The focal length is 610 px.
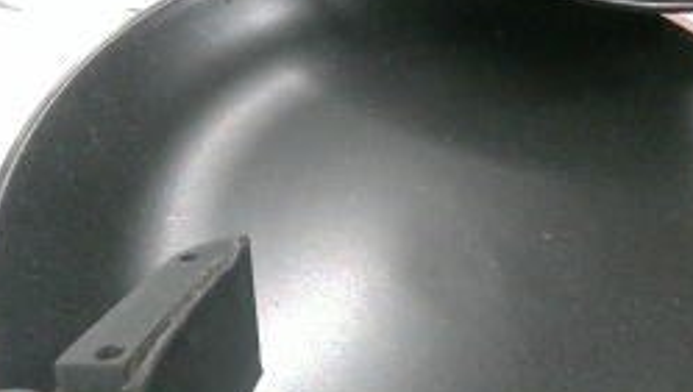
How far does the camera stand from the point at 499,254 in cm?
15.3

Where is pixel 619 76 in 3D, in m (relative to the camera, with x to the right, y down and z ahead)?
(0.088, -0.039, 0.187)

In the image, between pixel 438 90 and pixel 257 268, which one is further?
pixel 438 90

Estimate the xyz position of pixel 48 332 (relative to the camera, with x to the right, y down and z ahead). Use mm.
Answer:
(-55, 26, 119)

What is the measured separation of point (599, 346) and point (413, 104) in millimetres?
87

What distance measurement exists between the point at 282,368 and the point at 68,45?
137 millimetres

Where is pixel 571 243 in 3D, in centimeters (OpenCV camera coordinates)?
(6.1, 1.3, 15.6)

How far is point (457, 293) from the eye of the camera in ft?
0.476

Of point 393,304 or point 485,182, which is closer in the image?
point 393,304

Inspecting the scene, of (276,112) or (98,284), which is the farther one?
(276,112)

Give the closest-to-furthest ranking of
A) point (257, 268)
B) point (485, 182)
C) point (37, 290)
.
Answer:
1. point (37, 290)
2. point (257, 268)
3. point (485, 182)

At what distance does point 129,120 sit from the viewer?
154 mm

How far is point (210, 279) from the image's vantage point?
3.32 inches

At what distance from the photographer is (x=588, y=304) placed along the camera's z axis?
14.5 centimetres

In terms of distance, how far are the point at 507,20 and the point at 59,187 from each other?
0.459 ft

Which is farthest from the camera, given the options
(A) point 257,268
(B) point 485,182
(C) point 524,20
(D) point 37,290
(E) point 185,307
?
(C) point 524,20

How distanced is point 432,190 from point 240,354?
8.5 centimetres

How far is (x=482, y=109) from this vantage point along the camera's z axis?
18.3 cm

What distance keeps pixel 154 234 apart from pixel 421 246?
64mm

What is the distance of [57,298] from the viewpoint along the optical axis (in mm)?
124

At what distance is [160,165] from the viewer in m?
0.155

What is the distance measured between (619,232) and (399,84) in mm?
78

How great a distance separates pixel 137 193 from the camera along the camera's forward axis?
14.8 centimetres
